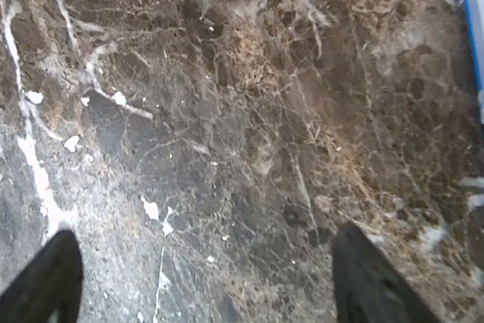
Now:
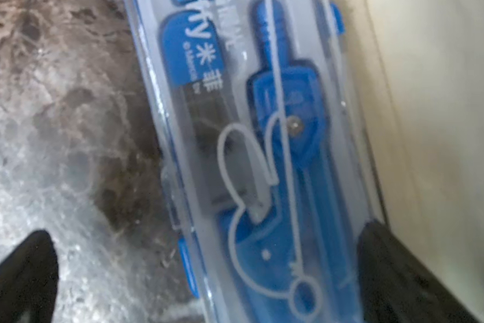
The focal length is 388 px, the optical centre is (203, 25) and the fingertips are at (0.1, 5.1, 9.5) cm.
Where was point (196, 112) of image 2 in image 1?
out of view
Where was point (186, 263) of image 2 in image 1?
out of view
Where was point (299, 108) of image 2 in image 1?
out of view
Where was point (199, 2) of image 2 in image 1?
out of view
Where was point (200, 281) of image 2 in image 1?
out of view
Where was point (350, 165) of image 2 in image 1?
out of view
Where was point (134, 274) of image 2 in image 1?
[444, 153]
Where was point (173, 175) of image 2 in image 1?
out of view
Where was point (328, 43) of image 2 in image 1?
out of view
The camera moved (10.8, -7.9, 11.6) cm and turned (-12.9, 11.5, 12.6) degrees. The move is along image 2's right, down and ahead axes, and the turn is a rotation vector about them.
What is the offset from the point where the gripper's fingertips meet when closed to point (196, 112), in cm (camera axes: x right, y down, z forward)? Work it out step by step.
Same point in image 1: out of view, so can't triangulate
Estimated depth ≈ 9.9 cm
Right of the camera = (x − centre x) × depth / focal length = (196 − 203) × 9.9 / 388 = -0.2 cm
Down from the camera = (y − centre y) × depth / focal length = (112 − 25) × 9.9 / 388 = 2.2 cm
From the fingertips = (right, down, depth) − fingertips = (-0.2, 2.2, 9.9) − (0.1, 5.1, 9.5) = (-0.3, -2.9, 0.4) cm
Would the fingertips close on that exact spot? no
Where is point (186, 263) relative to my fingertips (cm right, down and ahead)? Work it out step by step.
Same point in image 1: out of view, so can't triangulate
Estimated depth ≈ 10.4 cm
Right of the camera ≈ -0.5 cm
Down from the camera ≈ 5.9 cm
From the fingertips = (right, down, depth) − fingertips = (-0.5, 5.9, 10.4) − (0.1, 5.1, 9.5) = (-0.6, 0.8, 0.9) cm
Would the fingertips close on that exact spot? maybe
